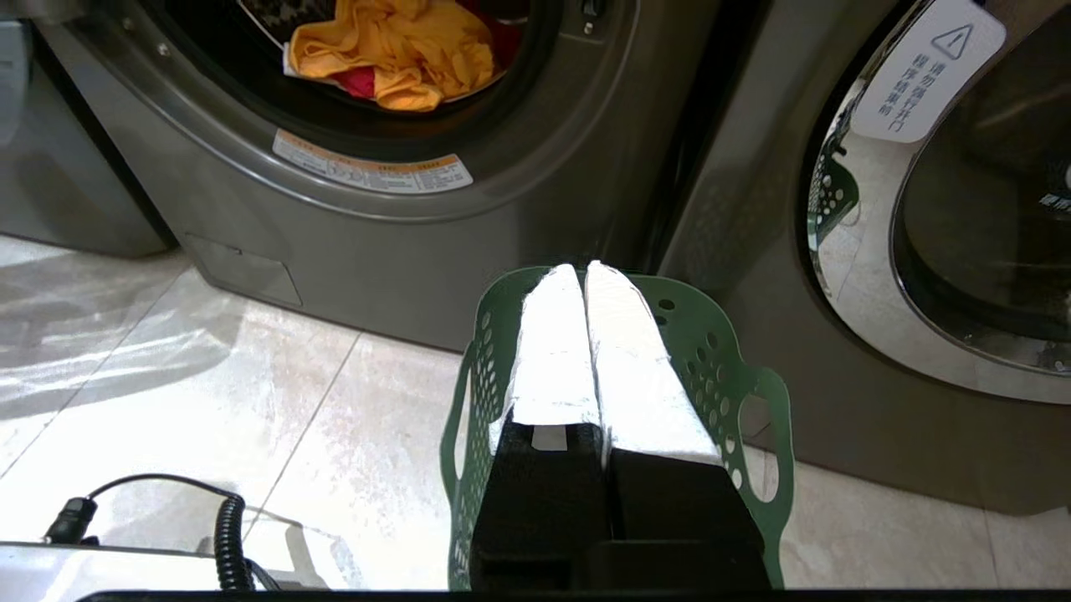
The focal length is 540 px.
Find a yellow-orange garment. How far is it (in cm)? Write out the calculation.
Location: (418, 38)
Edges: (289, 55), (492, 55)
Size in pixels = 492 − 289 = 203 px
Real size ≈ 23.7 cm
Depth = focal length × real size / size in pixels = 540 × 23.7 / 203 = 63.0 cm
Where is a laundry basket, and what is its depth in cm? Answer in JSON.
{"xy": [723, 381], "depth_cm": 56.7}
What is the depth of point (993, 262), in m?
0.47
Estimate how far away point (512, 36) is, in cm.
68.1
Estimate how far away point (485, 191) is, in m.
0.60
